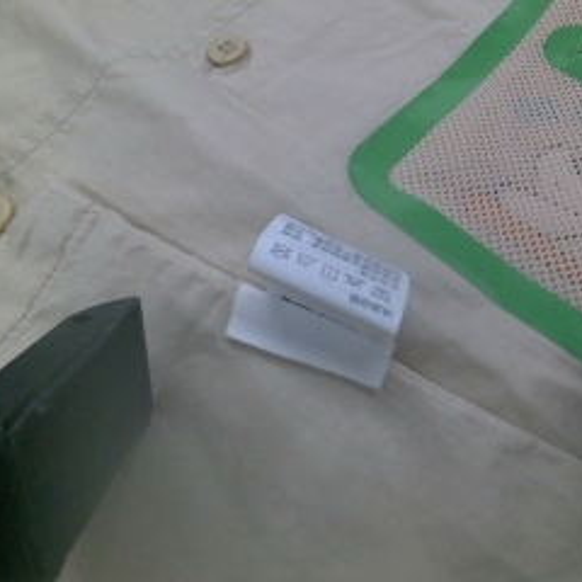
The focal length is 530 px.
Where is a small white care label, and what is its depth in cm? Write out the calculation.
Pixel: (340, 280)
Endpoints: (267, 280), (398, 326)
Size in pixels = sqrt((398 - 267)^2 + (326 - 280)^2) = 139 px
Real size: about 2.2 cm
Distance from the camera = focal length * real size / size in pixels = 530 * 2.2 / 139 = 8.4 cm
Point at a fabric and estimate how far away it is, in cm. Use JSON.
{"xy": [464, 476], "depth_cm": 8.7}
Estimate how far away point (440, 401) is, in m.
0.093
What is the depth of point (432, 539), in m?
0.083
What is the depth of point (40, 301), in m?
0.104
